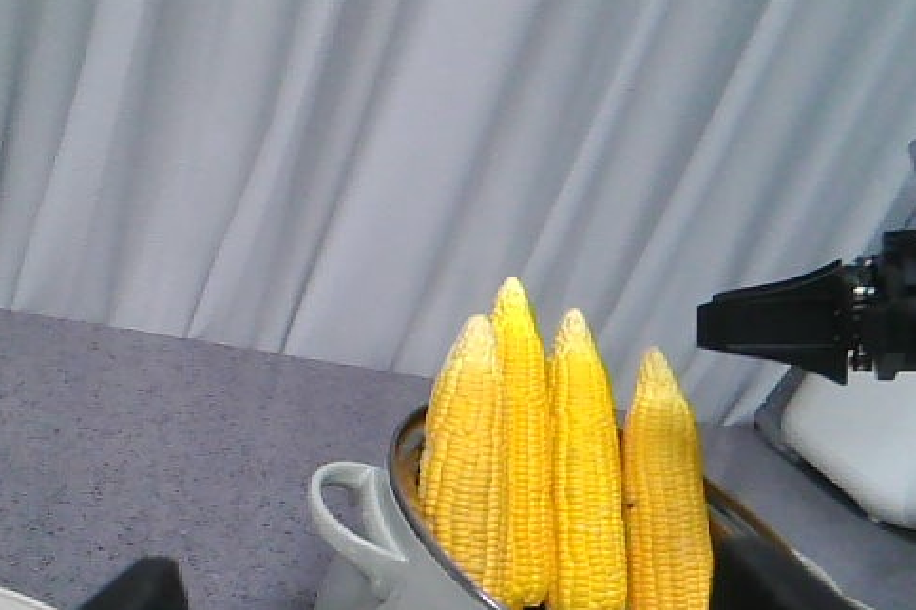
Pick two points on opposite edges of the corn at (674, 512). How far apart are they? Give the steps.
Actual span ≈ 4.3 cm
Endpoints: (626, 514), (706, 511)
Span in the image = sqrt((706 - 626)^2 + (514 - 511)^2) = 80 px
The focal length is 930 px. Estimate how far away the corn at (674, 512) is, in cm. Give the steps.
Depth = focal length * actual span / span in the image = 930 * 4.3 / 80 = 50.0 cm
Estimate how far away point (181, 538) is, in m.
0.56
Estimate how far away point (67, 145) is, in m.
0.66
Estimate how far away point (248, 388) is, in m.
0.74
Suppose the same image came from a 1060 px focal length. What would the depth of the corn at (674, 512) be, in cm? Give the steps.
Depth = focal length * actual span / span in the image = 1060 * 4.3 / 80 = 57.0 cm
